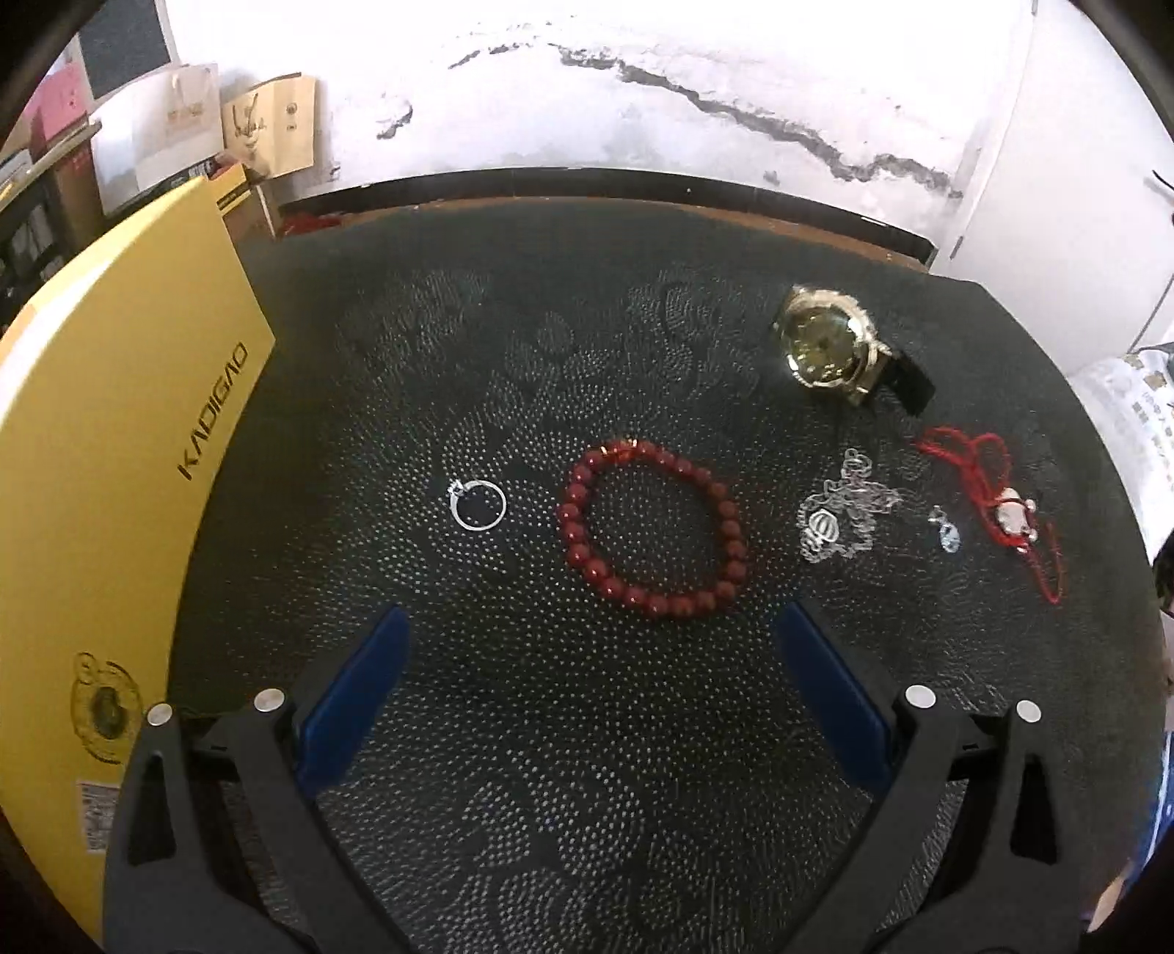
Which side of the image centre is crowded by the round pendant, right or left? right
If the round pendant slid sideways at a constant speed, which way, left or right, would get it out of the photo sooner? right
